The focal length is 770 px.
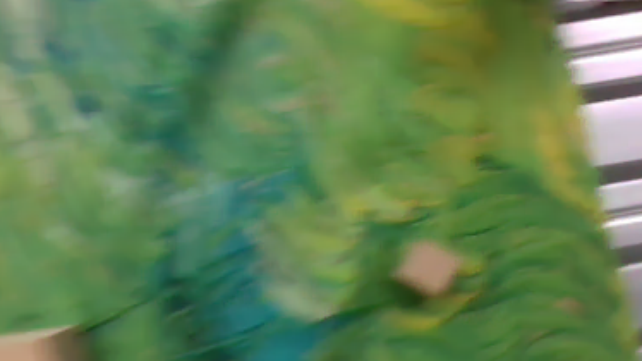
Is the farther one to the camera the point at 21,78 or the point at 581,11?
the point at 581,11

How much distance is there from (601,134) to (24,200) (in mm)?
280

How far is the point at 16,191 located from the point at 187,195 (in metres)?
0.082

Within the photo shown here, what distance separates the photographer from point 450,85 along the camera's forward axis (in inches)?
15.06

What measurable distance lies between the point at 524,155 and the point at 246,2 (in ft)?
0.502

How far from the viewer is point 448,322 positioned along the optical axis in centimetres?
37.5

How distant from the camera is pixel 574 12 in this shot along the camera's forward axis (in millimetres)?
391

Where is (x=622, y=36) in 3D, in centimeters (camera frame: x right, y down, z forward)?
(14.5, -6.9, 39.3)

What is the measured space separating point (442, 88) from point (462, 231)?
0.069m

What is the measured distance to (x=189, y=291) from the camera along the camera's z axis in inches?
14.42

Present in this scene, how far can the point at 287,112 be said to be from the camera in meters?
0.376

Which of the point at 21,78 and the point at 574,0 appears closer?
the point at 21,78

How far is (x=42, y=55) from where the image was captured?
36.9cm

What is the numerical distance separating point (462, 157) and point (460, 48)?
0.172ft

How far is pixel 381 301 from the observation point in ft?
1.219

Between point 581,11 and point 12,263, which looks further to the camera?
point 581,11

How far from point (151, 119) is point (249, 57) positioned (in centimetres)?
5.6

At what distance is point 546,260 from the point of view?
0.381 meters

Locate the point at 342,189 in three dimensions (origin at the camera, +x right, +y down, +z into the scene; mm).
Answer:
(10, 5, 375)

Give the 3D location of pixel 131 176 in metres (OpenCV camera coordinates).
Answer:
(-0.091, -0.002, 0.367)

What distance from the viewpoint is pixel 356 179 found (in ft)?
1.231
